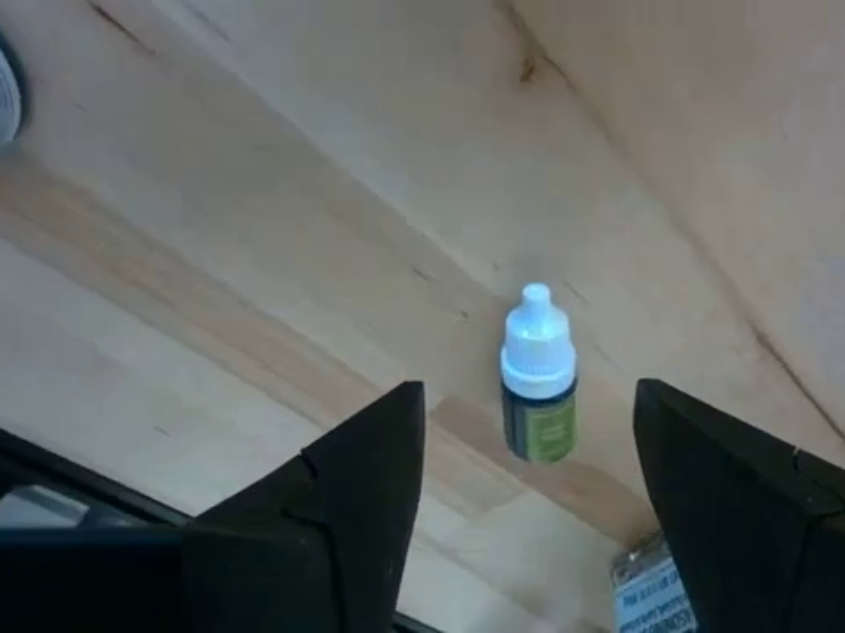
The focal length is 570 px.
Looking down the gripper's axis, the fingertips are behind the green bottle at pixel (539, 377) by 0.9 inches.
